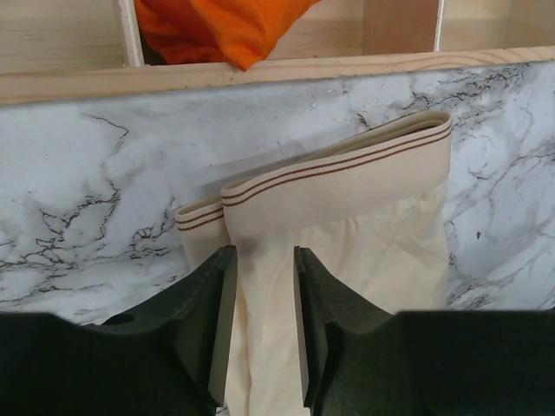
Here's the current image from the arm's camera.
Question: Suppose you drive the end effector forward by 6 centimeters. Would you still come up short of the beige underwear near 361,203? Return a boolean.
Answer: false

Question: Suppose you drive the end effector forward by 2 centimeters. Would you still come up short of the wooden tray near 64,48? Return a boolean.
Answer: true

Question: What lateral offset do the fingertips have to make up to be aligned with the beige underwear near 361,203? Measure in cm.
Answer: 4.9 centimeters to the right

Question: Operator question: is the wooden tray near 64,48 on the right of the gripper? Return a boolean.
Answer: false

